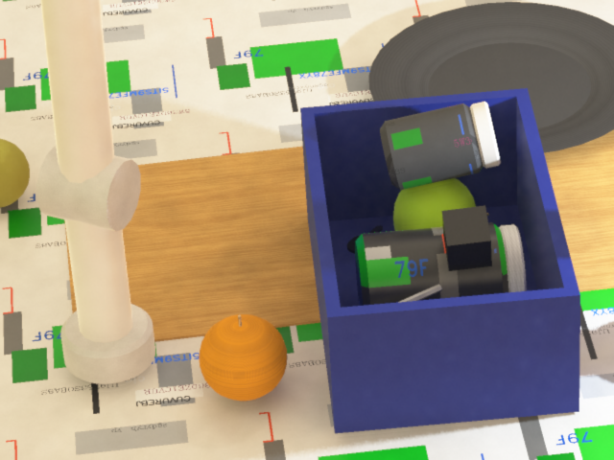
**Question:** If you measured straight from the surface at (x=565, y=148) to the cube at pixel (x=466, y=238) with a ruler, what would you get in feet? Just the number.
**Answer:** 1.0

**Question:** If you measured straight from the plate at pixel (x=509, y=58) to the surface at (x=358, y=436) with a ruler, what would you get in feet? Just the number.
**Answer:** 1.9

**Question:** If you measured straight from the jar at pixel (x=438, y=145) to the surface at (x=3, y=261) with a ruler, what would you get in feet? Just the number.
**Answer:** 1.4

